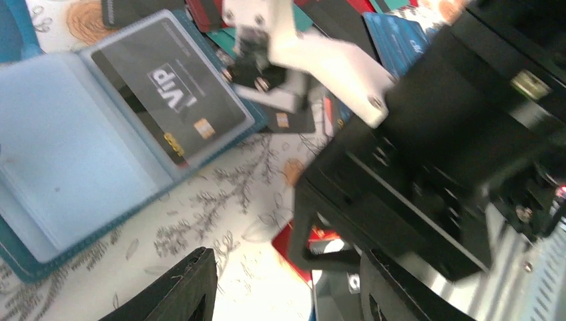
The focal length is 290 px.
Planning a pinch grasp on the black VIP card at pixel 189,112: how wide is it?
[A] 129 mm
[B] 57 mm
[C] 38 mm
[D] 85 mm
Answer: [B]
What is the real-world size of the black VIP card at pixel 189,112 at its longest?
[A] 43 mm
[B] 86 mm
[C] 349 mm
[D] 173 mm
Answer: [B]
Of the two, the card holder at pixel 32,267 and the blue vip card at pixel 398,35, which one is farther back?
[A] the card holder
[B] the blue vip card
Answer: [B]
